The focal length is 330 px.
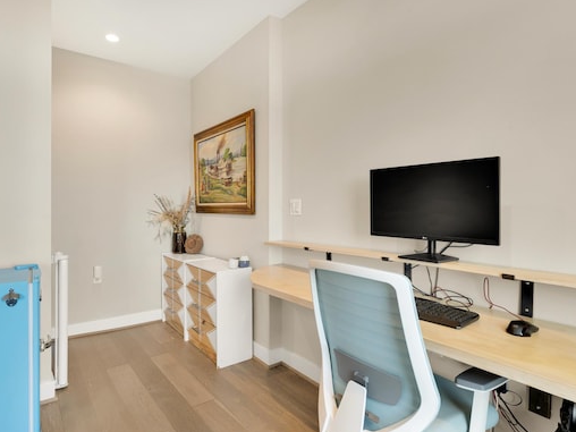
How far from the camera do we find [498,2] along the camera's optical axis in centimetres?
157

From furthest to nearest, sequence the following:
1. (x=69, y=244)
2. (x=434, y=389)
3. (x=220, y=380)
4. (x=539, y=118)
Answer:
(x=69, y=244)
(x=220, y=380)
(x=539, y=118)
(x=434, y=389)

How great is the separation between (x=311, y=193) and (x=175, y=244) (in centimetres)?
184

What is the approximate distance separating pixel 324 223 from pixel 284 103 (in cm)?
106

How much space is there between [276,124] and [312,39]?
654 millimetres

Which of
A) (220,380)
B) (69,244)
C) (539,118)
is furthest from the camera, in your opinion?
(69,244)

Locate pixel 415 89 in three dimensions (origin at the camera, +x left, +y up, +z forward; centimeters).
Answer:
(-68, 69, 187)

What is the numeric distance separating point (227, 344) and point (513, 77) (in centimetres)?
243

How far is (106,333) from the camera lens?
316 centimetres

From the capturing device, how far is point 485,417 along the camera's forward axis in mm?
1123

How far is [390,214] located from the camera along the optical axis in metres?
1.83

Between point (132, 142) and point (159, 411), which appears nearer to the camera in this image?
point (159, 411)

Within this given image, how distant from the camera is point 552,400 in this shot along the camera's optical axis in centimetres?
144

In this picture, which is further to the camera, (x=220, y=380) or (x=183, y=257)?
(x=183, y=257)

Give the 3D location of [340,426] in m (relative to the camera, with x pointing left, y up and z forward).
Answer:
(-0.18, -0.76, 1.21)

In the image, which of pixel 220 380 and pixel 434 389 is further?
pixel 220 380

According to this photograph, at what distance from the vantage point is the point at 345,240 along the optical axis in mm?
2224

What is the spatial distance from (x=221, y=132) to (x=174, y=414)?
7.84ft

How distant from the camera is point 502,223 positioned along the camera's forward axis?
1.57m

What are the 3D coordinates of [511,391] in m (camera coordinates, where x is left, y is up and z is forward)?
(-0.98, -0.77, 1.56)

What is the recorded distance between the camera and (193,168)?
12.4 ft

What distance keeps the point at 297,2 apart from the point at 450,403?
2640 millimetres

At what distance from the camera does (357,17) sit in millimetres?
2162
